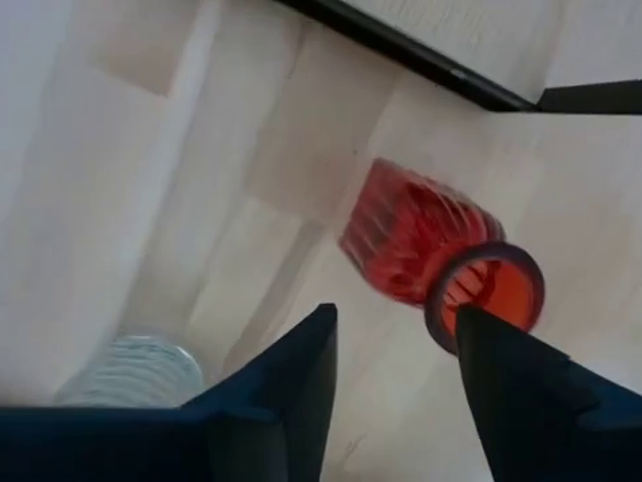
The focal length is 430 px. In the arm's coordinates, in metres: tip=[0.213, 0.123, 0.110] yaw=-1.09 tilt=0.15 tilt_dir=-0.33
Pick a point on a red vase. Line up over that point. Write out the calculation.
Red vase: at (430, 267)
Spot straight below the gripper: (356, 239)
Gap right in the image ≈ 0.019 m
Gap up in the image ≈ 0.002 m
Image right, in the arm's axes = (cos(yaw), sin(yaw)) = (cos(-1.09), sin(-1.09)) = (0.462, -0.887)
Image up, in the arm's axes = (-sin(yaw), cos(yaw)) = (0.887, 0.462)
Move = gap right · image right + gap up · image up = 0.019 · (0.462, -0.887) + 0.002 · (0.887, 0.462) = (0.011, -0.016) m
New position = tip + move = (0.213, 0.123) + (0.011, -0.016) = (0.224, 0.107) m
Distance to move = √(0.011² + (-0.016)²) = 0.019 m
Lined up to begin with (within 0.02 m)? 0.019 < 0.02, so yes
